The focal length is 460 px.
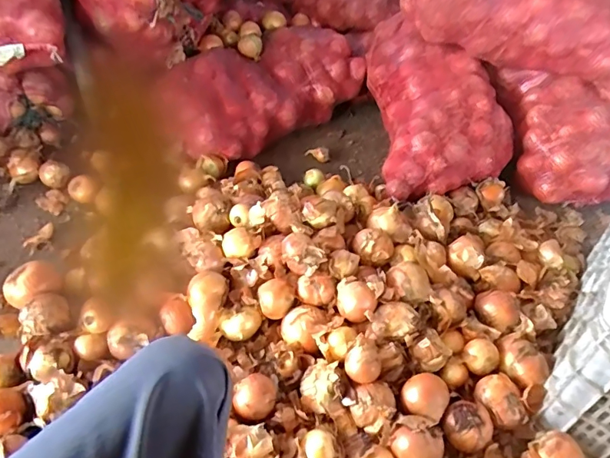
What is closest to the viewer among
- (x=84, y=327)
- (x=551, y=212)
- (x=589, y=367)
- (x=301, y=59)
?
(x=589, y=367)

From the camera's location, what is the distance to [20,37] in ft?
3.152

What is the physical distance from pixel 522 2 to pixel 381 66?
375mm

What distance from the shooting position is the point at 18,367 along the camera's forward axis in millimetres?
785

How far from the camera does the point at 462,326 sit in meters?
0.880

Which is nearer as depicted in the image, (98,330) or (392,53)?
(98,330)

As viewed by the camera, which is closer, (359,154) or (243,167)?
(243,167)

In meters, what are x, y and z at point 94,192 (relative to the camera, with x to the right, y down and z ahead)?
(-0.515, -0.089, 1.125)

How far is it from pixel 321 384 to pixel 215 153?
0.707 meters

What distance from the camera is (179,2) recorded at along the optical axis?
3.732ft

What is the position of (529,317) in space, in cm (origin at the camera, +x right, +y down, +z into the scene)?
(44.2, 17.4, 90.6)

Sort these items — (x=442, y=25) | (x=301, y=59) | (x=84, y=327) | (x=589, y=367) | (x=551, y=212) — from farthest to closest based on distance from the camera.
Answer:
(x=301, y=59), (x=551, y=212), (x=442, y=25), (x=84, y=327), (x=589, y=367)

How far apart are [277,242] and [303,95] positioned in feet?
1.971

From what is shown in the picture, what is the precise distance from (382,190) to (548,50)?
0.492 m

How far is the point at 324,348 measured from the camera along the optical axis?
826 mm

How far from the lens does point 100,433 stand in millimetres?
372

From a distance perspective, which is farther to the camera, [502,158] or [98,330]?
[502,158]

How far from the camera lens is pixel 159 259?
0.938m

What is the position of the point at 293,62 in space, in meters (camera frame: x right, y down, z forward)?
(-0.035, -0.493, 1.366)

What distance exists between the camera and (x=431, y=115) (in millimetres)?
1182

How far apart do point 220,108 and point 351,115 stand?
1.509 feet

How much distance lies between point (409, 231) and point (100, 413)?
73.2 centimetres

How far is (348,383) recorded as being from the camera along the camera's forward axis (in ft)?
2.679
